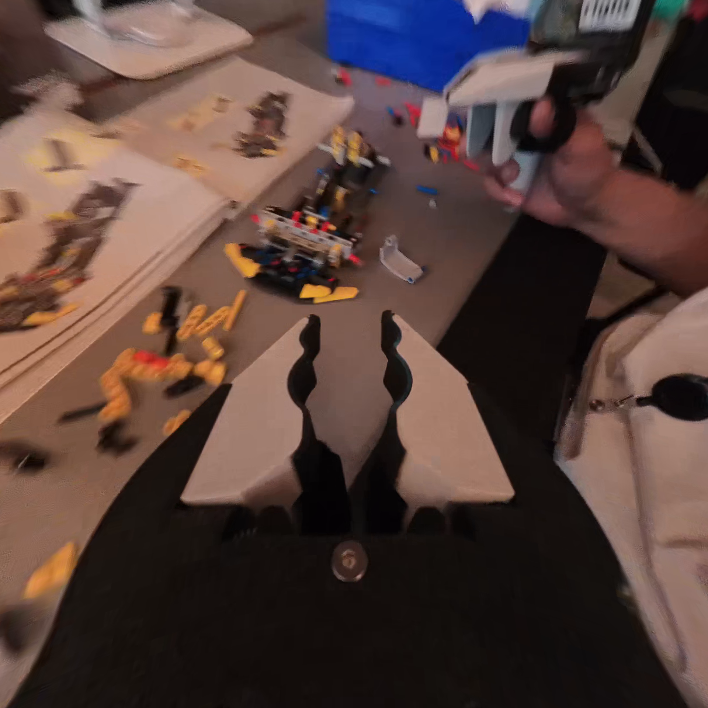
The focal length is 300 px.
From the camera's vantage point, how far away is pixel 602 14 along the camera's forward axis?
0.218m

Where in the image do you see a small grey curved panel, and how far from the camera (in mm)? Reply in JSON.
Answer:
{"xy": [400, 264], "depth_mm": 293}

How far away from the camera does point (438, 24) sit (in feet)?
1.310

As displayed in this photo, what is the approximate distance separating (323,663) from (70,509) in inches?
8.51

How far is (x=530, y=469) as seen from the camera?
0.226 feet

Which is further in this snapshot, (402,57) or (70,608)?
(402,57)

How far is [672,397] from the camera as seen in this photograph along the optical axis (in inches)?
8.66

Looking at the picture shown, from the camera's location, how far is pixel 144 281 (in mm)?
244

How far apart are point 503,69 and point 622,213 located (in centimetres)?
19.6

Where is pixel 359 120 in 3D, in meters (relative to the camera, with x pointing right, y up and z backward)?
(0.008, 0.315, -0.401)

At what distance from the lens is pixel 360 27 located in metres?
0.425

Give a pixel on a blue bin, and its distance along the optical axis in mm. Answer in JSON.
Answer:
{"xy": [413, 42], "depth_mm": 423}

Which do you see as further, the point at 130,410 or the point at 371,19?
the point at 371,19

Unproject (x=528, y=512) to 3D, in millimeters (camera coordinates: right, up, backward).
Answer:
(36, -32, -61)

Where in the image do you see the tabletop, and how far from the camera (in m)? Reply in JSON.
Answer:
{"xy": [429, 237], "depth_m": 0.317}

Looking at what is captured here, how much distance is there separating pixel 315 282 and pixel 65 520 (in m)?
0.220

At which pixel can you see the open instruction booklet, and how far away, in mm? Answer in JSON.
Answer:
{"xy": [115, 214], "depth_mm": 262}

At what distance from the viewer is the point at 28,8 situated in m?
0.257

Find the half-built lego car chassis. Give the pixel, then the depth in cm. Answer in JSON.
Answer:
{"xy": [306, 253], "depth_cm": 24.8}

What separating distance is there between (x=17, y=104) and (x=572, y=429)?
1.909ft

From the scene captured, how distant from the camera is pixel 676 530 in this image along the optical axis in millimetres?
198
